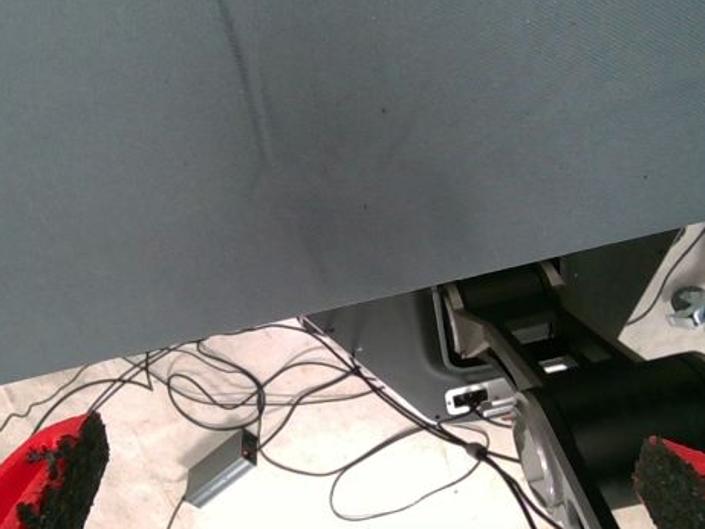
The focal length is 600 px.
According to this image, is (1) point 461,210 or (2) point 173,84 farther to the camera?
(1) point 461,210

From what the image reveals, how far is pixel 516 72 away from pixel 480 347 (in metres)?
0.66

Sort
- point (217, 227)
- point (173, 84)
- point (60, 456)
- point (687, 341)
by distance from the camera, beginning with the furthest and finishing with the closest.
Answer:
point (687, 341)
point (217, 227)
point (173, 84)
point (60, 456)

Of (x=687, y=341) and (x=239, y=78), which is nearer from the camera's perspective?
(x=239, y=78)

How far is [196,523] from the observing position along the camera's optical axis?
1.46 meters

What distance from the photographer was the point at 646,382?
1.749 feet

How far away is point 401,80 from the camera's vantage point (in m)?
0.22

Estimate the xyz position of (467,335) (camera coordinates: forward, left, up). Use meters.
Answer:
(0.866, -0.165, -0.103)

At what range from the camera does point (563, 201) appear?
24.6cm

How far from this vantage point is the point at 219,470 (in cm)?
129.5

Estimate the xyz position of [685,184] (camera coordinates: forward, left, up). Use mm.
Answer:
(250, -135, 32)

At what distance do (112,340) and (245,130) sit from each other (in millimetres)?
107

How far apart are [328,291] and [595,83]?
0.13m

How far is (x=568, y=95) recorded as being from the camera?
227 millimetres

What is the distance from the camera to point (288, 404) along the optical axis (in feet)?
4.31

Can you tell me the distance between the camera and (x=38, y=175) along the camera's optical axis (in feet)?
0.70

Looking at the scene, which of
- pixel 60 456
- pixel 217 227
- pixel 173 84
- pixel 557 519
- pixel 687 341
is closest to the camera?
pixel 60 456

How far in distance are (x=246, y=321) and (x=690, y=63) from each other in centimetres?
19.6

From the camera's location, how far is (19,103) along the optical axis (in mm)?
201

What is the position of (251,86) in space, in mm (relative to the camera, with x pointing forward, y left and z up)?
(210, 35, 62)

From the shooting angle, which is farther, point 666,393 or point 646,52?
point 666,393

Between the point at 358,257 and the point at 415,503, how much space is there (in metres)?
1.42

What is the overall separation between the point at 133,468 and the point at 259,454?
29.9cm
